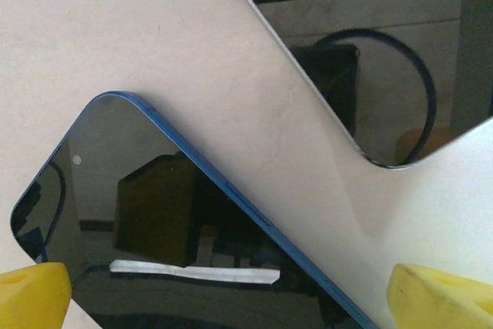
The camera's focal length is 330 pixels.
fingertip-to-blue-edged phone at pixel (168, 239) displacement (m; use signs: + is right and up and forward):
-0.019, 0.004, 0.012
